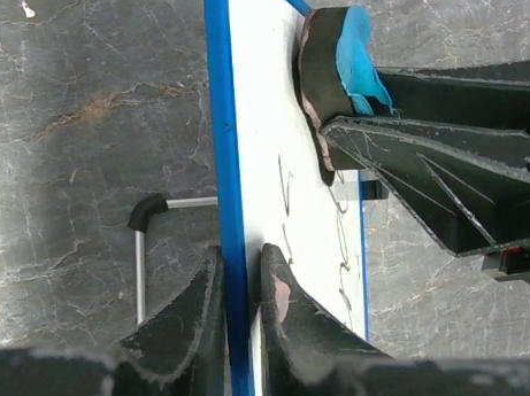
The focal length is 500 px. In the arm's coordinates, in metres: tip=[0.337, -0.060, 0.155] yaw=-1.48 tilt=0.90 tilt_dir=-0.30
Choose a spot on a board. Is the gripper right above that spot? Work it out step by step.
Board: pixel (279, 209)
Where the gripper would land: (133, 210)
Error right in the picture ≈ 0.016 m
Error up in the picture ≈ 0.013 m
Picture right, in the arm's axes = (cos(yaw), sin(yaw)) = (cos(-1.48), sin(-1.48)) = (0.091, -0.996)
Picture up, in the arm's axes = (-sin(yaw), cos(yaw)) = (0.996, 0.091)
Move = error right × picture right + error up × picture up = 0.016 × (0.091, -0.996) + 0.013 × (0.996, 0.091) = (0.014, -0.015) m
Goal = tip + move = (0.337, -0.060) + (0.014, -0.015) = (0.351, -0.075) m
Distance to move = √(0.014² + (-0.015)²) = 0.021 m
Lined up (within 0.02 m)? 0.021 ≥ 0.02, so no
